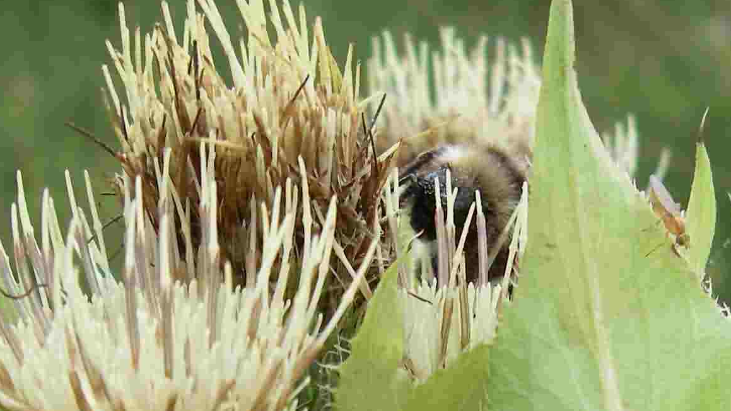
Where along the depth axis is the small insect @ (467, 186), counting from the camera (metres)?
0.224 m

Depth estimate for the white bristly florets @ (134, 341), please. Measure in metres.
0.200 m

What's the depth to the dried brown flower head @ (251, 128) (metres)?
0.211 m

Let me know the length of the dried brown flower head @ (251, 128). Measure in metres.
0.027 m

